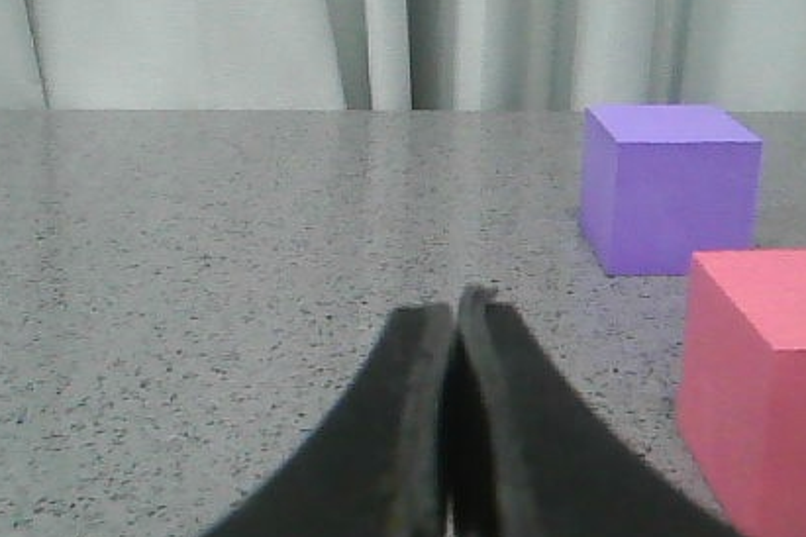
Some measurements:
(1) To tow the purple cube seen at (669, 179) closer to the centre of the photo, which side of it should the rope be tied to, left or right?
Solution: left
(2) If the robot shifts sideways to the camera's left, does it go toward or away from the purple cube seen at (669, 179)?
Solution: away from
